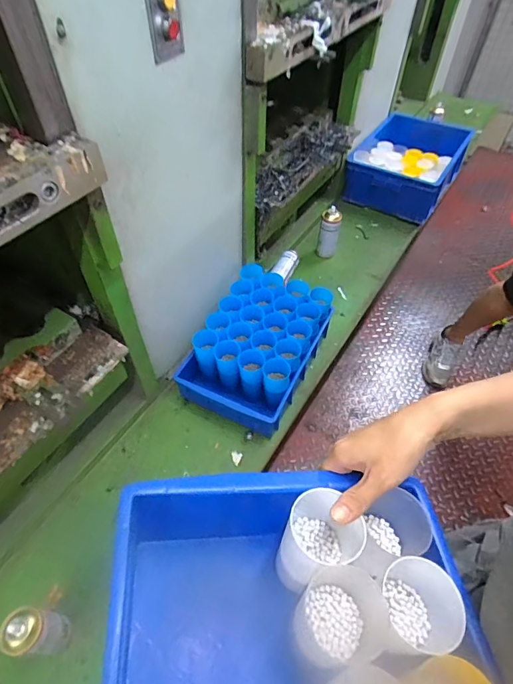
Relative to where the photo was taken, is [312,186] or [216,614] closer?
[216,614]

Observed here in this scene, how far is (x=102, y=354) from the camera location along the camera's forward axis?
74.6 cm

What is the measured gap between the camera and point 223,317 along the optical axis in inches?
39.38

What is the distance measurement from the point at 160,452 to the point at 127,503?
25.87 inches

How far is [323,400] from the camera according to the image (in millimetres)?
1465

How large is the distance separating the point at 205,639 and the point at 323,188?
1.294 metres

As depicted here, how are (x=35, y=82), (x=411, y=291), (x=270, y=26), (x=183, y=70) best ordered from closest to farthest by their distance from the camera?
(x=35, y=82)
(x=183, y=70)
(x=270, y=26)
(x=411, y=291)

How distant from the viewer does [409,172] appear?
1.383 meters

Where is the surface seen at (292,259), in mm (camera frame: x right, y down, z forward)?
(111, -252, 1249)

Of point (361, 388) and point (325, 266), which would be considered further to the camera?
point (361, 388)

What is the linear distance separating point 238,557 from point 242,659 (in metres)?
0.079

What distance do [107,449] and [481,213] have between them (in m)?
2.050

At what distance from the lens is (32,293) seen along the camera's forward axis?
2.640 feet

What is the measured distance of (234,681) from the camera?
1.111 feet

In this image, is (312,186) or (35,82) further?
(312,186)

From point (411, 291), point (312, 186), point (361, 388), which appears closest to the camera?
point (312, 186)

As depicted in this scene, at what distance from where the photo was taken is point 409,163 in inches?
57.56

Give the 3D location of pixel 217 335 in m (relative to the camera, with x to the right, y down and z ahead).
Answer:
(-0.093, -0.017, 0.973)

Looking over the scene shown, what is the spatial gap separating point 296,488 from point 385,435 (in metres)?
0.092

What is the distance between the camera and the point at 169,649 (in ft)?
1.132

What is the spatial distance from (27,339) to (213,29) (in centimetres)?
61.2

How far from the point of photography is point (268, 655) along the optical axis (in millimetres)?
353

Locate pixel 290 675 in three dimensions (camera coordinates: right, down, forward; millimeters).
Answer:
(28, 282, 344)
